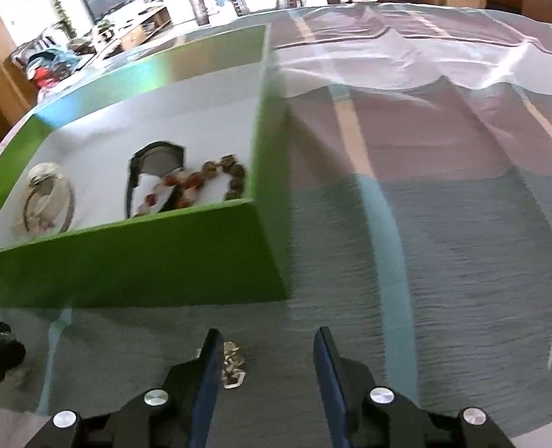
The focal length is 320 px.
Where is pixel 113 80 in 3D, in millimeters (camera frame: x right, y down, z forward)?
(-155, -144, 255)

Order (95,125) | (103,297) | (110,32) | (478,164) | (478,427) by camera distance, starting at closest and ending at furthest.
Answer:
1. (478,427)
2. (103,297)
3. (478,164)
4. (95,125)
5. (110,32)

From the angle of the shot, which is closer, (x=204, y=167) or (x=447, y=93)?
(x=204, y=167)

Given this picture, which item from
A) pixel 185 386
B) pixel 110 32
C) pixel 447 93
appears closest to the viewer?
pixel 185 386

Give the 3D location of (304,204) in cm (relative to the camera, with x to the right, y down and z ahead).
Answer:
(1.8, -1.2, 19.2)

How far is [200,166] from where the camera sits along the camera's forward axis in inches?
9.15

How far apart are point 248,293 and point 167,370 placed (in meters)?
0.06

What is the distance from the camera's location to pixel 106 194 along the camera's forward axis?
24.1cm

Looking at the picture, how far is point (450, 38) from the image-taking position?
13.36 inches

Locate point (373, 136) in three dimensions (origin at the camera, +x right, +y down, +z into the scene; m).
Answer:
(0.072, -0.066, 0.221)

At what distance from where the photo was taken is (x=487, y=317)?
4.97 inches

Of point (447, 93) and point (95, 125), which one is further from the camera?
point (95, 125)

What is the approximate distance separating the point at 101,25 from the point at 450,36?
3952 millimetres

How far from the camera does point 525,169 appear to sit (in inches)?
6.86

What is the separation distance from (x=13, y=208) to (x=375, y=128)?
34.1 centimetres

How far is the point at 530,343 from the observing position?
0.11m

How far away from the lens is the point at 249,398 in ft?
0.42

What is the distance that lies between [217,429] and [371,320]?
0.09 m

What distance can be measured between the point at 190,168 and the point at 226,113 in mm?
74

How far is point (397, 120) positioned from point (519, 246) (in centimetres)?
13.4

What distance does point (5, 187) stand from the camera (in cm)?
22.9

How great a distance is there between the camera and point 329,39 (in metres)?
0.37

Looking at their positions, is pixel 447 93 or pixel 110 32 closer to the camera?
pixel 447 93
